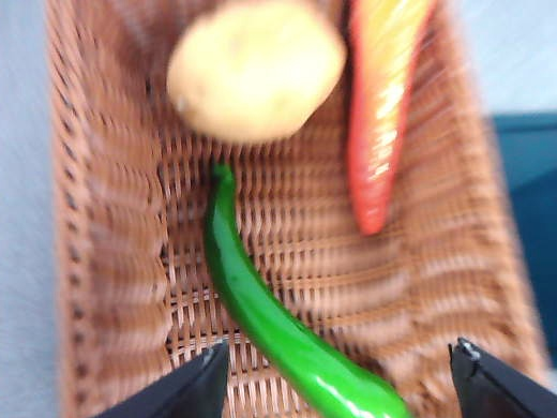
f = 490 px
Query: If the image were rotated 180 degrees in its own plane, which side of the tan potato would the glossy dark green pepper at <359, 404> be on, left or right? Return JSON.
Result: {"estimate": "left"}
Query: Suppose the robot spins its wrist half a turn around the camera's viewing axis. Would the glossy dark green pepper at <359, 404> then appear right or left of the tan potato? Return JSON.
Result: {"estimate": "left"}
